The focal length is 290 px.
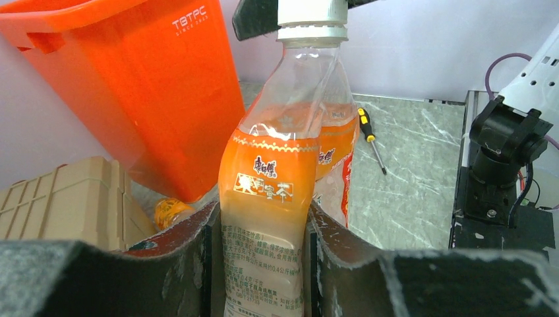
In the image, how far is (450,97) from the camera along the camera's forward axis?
718 mm

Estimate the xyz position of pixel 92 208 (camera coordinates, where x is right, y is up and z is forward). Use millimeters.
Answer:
(-211, -54, 319)

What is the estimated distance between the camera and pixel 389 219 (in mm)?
479

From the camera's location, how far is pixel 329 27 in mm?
114

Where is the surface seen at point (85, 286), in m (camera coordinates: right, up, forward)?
(-0.022, -0.014, 0.032)

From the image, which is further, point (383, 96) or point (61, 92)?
point (383, 96)

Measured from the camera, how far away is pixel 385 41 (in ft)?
2.30

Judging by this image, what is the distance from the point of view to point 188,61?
1.533 feet

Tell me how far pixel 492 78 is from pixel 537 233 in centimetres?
39.4

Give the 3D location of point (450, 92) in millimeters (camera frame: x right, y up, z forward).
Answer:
(432, 171, 710)

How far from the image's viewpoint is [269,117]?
0.11 m

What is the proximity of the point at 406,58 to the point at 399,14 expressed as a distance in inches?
4.25

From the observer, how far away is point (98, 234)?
0.962 ft

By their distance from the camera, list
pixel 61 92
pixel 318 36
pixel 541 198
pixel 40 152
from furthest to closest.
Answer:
pixel 40 152
pixel 61 92
pixel 541 198
pixel 318 36

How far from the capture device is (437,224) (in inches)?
17.96

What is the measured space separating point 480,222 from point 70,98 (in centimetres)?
72.2

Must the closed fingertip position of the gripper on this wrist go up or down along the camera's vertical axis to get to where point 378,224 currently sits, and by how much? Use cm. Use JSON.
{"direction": "down", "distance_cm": 8.9}

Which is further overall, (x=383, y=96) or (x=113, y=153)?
(x=383, y=96)

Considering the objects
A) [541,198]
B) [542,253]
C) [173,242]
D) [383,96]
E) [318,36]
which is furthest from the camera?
[383,96]

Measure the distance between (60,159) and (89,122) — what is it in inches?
4.78

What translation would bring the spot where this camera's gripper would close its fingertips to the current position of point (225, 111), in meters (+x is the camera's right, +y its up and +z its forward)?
(-0.104, 0.117, 0.432)

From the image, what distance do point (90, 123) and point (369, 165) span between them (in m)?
0.56

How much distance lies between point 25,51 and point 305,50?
554 millimetres

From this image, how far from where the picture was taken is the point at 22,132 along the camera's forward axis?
52.5 cm

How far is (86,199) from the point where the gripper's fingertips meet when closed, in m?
0.28

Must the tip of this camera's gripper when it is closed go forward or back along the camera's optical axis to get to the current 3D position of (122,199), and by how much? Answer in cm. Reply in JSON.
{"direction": "forward", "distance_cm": 22.7}

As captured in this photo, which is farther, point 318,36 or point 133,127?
point 133,127
